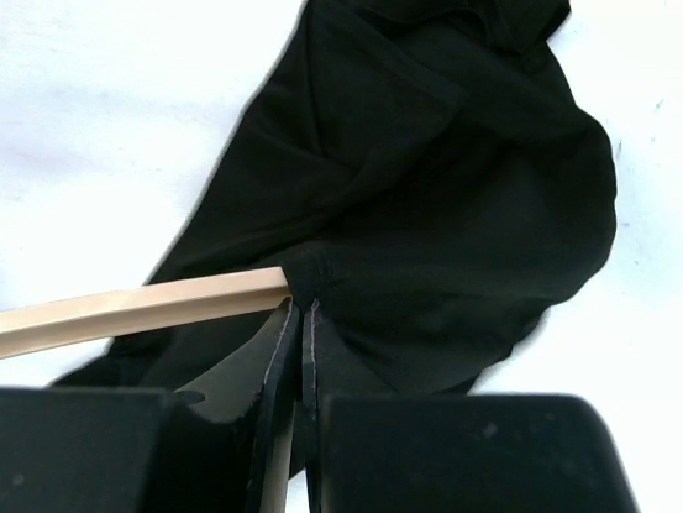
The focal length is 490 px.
Tell me how far into the scene pixel x=26, y=45 sits, measured from the camera.
Answer: About 42.6 cm.
Tell me how far into the scene pixel x=290, y=17 sits, measured from the camera.
Answer: About 39.8 cm.
Tell me how far into the scene pixel x=32, y=72 sits, measured from the camera.
Answer: About 42.1 cm.
Tell me how far into the scene pixel x=456, y=261 sits, measured from the camera.
Answer: About 30.6 cm.
Tell me how far into the scene pixel x=598, y=303 sits, measured from the camera.
Answer: About 34.4 cm.
